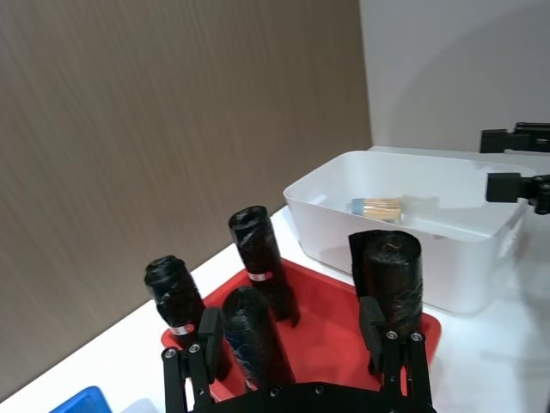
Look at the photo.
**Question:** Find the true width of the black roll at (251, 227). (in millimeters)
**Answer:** Maybe 40 millimetres.

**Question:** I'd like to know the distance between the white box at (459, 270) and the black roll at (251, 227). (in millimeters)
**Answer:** Roughly 222 millimetres.

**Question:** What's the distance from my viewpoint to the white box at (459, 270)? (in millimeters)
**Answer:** Somewhere near 351 millimetres.

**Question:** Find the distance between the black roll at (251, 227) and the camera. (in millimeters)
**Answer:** 363 millimetres from the camera.

